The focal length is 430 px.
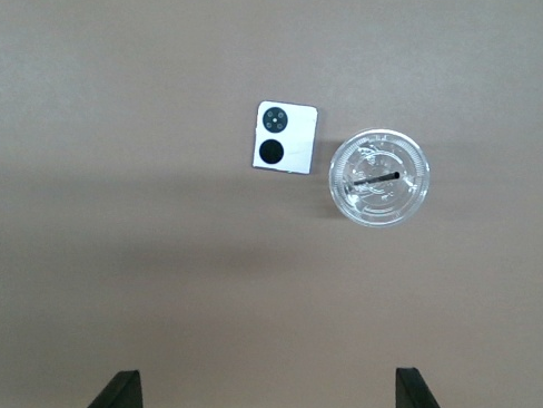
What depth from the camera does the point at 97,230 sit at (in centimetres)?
61.1

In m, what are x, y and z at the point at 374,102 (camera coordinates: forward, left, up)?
(0.537, -0.129, 0.127)

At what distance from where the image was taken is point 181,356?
63.4cm

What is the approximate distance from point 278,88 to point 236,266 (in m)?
0.244

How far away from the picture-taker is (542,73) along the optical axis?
507 mm

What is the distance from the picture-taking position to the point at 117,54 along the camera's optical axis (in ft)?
1.845

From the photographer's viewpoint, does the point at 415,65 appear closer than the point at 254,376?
Yes

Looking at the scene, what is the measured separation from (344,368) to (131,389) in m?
0.523

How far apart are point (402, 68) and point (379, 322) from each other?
33.9cm

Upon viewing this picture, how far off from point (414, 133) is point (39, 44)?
19.33 inches

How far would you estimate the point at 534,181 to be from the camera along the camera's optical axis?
53.2 centimetres

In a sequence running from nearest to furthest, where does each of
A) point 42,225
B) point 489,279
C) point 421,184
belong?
point 421,184 < point 489,279 < point 42,225

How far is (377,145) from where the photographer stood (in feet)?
1.395

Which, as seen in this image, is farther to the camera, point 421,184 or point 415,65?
point 415,65

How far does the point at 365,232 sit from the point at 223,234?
0.193 metres

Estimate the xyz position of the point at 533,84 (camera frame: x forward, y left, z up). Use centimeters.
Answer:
(51.1, -32.1, 14.7)

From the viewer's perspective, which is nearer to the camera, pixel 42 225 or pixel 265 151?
pixel 265 151

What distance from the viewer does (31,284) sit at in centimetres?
63.8

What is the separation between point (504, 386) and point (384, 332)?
0.194 meters

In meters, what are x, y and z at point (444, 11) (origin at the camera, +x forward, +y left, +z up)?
(0.508, -0.207, 0.230)

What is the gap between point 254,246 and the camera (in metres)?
0.590

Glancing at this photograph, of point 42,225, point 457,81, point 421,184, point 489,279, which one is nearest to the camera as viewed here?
point 421,184

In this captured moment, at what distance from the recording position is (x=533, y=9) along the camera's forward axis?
0.496 metres
